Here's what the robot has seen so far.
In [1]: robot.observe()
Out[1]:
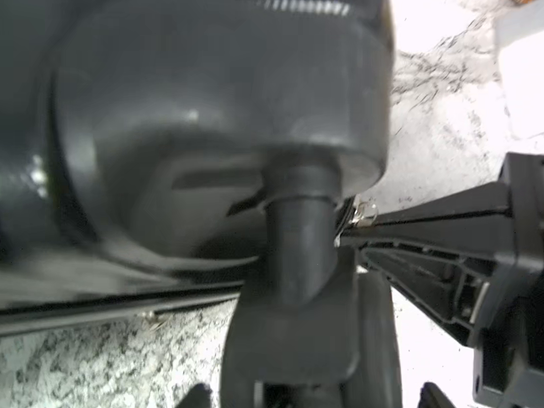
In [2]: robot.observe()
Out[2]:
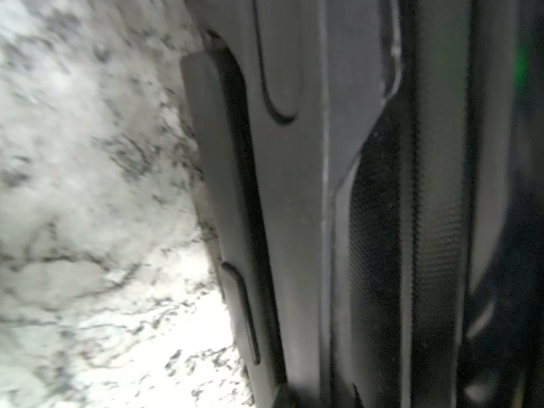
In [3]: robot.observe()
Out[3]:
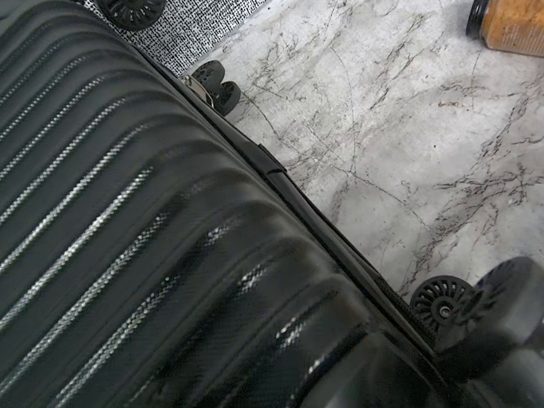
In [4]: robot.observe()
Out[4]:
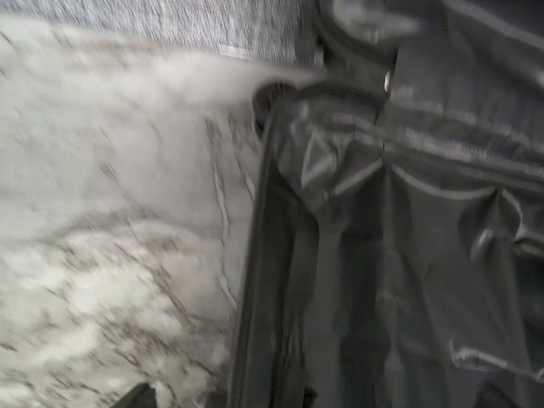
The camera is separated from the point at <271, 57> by 0.40m.
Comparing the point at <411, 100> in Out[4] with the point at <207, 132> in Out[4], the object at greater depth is the point at <207, 132> in Out[4].
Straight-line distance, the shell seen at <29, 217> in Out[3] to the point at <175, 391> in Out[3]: 0.09m.
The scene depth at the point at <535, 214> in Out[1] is 0.12m.
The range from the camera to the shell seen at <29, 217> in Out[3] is 0.14m.
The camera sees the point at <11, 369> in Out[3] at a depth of 0.12m.
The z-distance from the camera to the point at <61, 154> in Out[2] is 0.10m.
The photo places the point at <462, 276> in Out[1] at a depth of 0.14m.
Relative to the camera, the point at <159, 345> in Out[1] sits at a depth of 0.25m.
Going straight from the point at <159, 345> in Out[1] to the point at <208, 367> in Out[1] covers 0.04m.
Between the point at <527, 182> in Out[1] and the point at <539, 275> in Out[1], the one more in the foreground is the point at <539, 275> in Out[1].
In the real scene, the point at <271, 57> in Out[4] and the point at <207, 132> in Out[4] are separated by 0.13m, point to point.
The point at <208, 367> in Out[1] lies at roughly 0.24m from the camera.
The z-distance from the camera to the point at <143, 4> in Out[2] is 0.11m.
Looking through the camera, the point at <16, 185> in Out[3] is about 0.15m away.
